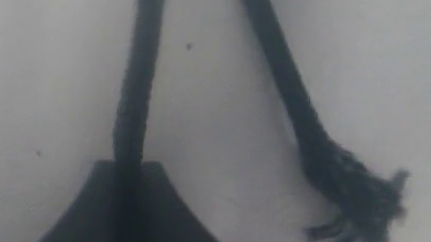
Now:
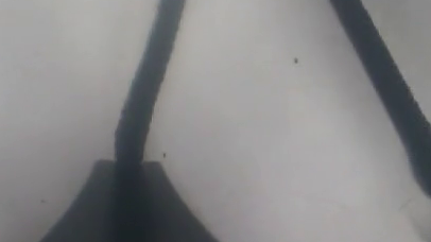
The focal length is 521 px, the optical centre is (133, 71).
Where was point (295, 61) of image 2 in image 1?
[188, 47]
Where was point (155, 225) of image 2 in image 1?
on the gripper
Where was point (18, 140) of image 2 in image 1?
out of view
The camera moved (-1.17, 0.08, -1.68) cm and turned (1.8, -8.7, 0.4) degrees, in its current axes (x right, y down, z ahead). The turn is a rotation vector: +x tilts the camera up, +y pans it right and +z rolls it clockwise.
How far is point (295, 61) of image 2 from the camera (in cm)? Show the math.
Same point in image 1: (188, 47)
Lens distortion: small
With the camera's turn undone = (188, 47) rotated by (-1.8, 8.7, -0.4) degrees = (270, 62)
Shift in x = 270 − 295 = -25 px
Pixels from centre = 270 − 133 = 137 px
Depth = (focal length × move right − pixels from centre × move ahead) ÷ shift = (521 × (-1.17) − 137 × (-1.68)) ÷ (-25) = (-609.57 − (-230.16)) ÷ (-25) = -379.41 ÷ (-25) = 15.2 cm
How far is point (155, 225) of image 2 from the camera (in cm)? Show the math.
Same point in image 1: it moves with the camera, so can't triangulate
Estimated depth ≈ 8.7 cm
